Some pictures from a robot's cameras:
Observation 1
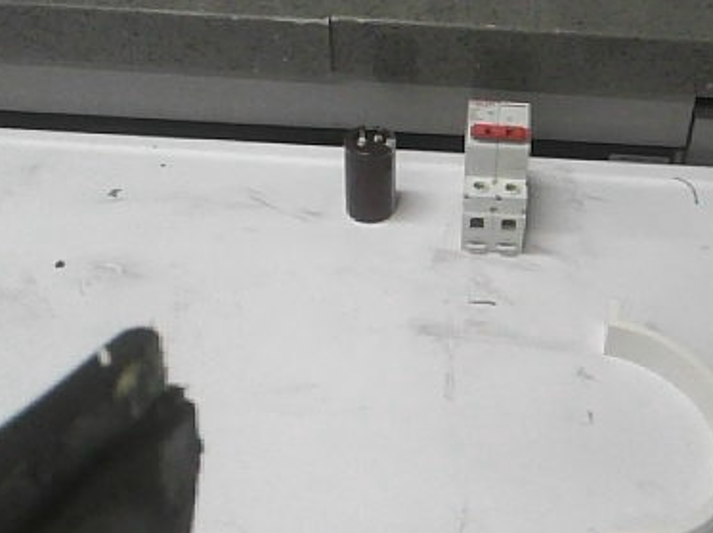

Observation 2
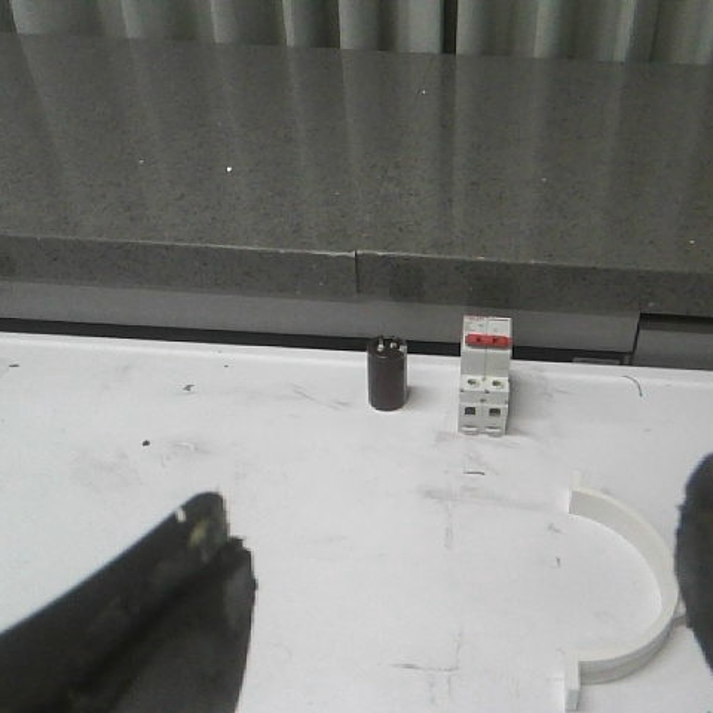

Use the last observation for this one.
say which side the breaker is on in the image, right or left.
Right.
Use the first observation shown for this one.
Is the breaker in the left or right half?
Right.
